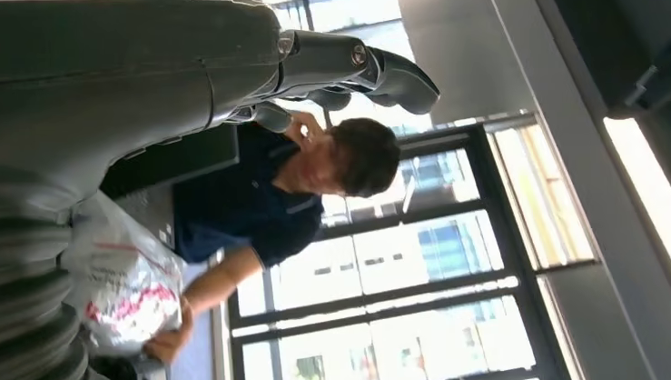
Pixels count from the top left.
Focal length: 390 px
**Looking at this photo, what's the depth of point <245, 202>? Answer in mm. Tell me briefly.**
Looking through the camera, point <245, 202> is about 1003 millimeters away.

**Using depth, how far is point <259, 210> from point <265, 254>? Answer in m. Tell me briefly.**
The estimated distance from point <265, 254> to point <259, 210> is 0.112 meters.

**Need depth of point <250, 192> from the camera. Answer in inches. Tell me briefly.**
Point <250, 192> lies at roughly 39.7 inches from the camera.

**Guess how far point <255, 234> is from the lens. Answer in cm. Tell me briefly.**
From the viewpoint of this photo, point <255, 234> is 99.7 centimeters away.

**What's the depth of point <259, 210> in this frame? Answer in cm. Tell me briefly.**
Point <259, 210> appears at a camera distance of 99.8 centimeters.

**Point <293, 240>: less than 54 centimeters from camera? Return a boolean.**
false

